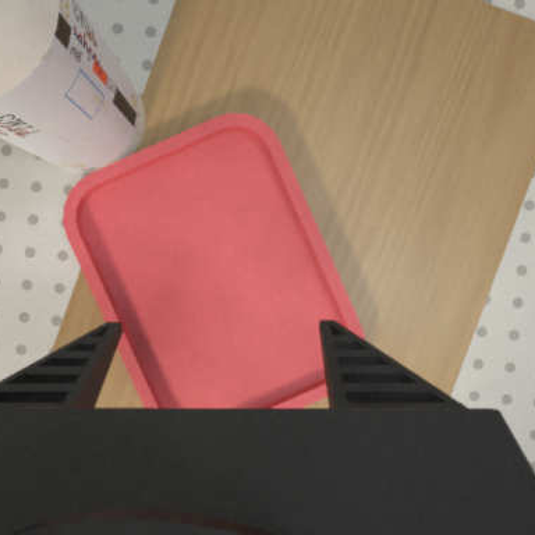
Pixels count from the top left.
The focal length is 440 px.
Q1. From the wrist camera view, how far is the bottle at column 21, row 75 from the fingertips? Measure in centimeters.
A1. 9.7 cm.

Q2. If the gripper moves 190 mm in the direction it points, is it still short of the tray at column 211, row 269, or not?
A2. No.

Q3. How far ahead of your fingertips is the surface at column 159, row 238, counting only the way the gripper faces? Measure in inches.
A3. 4.4 in.

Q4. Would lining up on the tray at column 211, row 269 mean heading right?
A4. No.

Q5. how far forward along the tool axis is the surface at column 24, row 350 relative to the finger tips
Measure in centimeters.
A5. 8.0 cm.

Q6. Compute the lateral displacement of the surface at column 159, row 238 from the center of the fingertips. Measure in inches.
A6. Left by 1.8 in.

